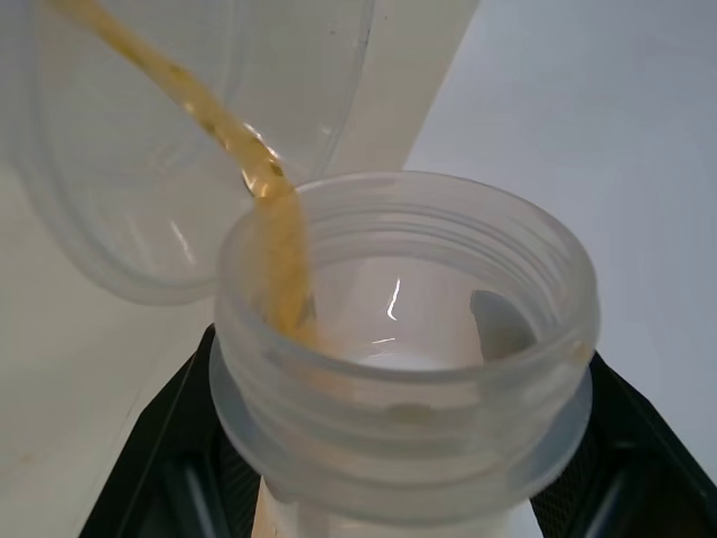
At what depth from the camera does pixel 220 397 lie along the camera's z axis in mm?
66

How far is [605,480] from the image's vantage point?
0.209 ft

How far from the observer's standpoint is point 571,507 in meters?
0.068

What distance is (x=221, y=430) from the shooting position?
0.208 ft

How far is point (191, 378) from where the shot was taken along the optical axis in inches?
2.69

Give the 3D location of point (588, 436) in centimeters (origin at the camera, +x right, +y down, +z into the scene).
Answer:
(3.6, 2.6, 6.7)

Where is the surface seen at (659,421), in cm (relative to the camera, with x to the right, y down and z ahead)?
(4.7, 2.3, 6.6)

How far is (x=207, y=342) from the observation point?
0.073 metres

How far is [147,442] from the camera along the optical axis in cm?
6.1

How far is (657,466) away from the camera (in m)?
0.062

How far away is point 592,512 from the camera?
6.4cm
